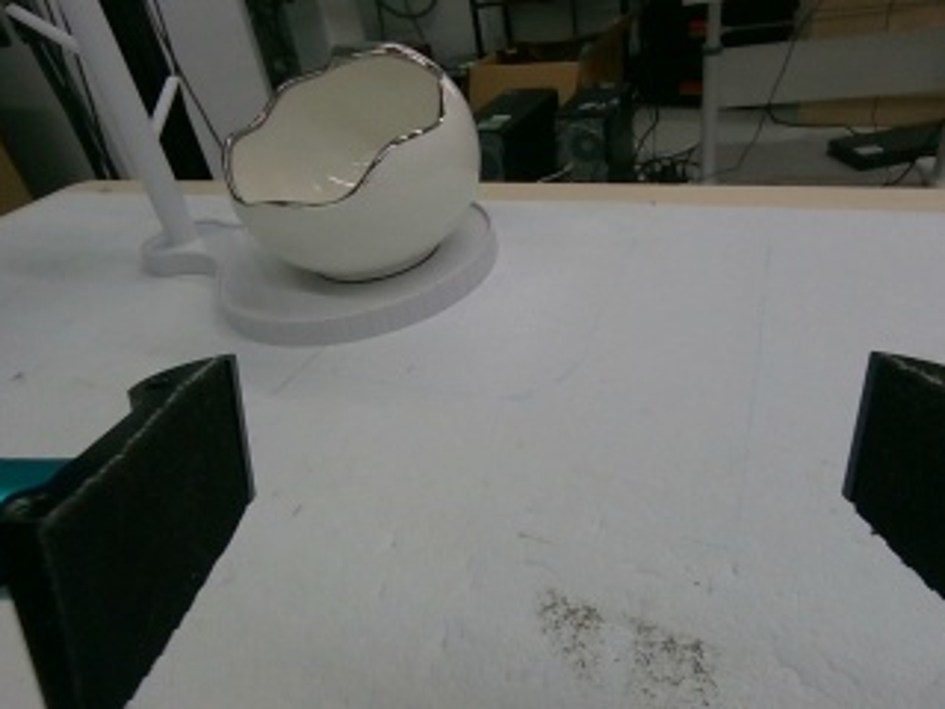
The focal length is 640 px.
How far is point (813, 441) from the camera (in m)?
0.224
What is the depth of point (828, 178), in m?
1.847
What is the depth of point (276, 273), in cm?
37.2
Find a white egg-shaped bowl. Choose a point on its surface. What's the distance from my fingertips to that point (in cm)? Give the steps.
Where the fingertips would meet: at (529, 402), depth ≈ 11.2 cm
White egg-shaped bowl: at (379, 172), depth ≈ 28.9 cm
Ahead = object depth - fingertip depth = 28.9 - 11.2 = 17.7 cm
Right of the fingertips ≈ -5.3 cm
Down from the fingertips ≈ -9.1 cm
Distance = √(ahead² + right² + down²) = √(17.7² + (-5.3)² + (-9.1)²) = 20.6 cm
